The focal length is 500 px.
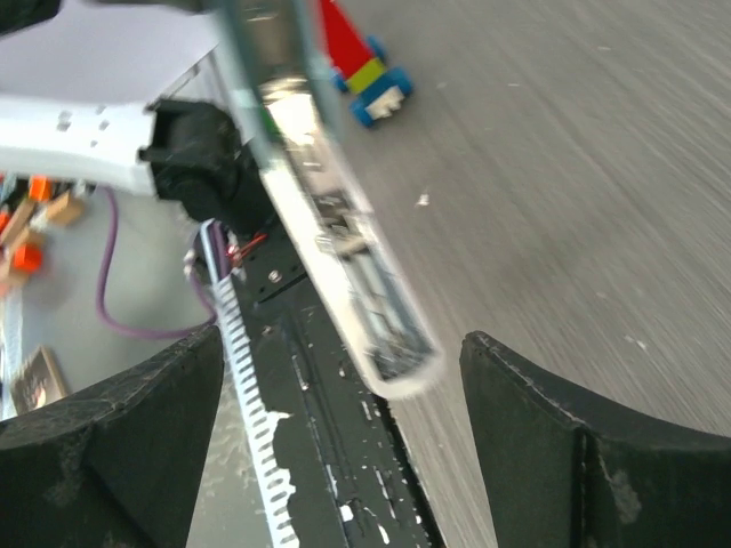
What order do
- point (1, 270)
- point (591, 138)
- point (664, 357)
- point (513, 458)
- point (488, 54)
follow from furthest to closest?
1. point (1, 270)
2. point (488, 54)
3. point (591, 138)
4. point (664, 357)
5. point (513, 458)

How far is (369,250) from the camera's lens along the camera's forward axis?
16.4 cm

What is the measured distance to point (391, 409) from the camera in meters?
0.387

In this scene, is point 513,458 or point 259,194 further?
point 259,194

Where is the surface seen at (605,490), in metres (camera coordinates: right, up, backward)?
(0.033, -0.029, -0.067)

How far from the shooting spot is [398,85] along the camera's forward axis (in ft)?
1.549

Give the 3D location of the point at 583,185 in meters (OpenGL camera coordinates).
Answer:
(0.163, 0.066, -0.374)

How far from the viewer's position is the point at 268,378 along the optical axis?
0.448 metres

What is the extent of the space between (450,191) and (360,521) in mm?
274

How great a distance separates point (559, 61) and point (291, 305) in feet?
1.035

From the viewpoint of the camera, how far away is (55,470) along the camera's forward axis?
0.207 feet

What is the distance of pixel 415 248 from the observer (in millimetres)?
426

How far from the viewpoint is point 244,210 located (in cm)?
46.8

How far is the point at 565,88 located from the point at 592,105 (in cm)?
2.9

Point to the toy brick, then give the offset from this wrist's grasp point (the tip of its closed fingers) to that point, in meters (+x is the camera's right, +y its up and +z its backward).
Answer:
(369,74), offset (0.011, 0.198, -0.295)

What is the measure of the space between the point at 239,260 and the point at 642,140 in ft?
1.225

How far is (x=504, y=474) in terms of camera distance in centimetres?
10.9

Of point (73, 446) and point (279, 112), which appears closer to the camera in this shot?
point (73, 446)
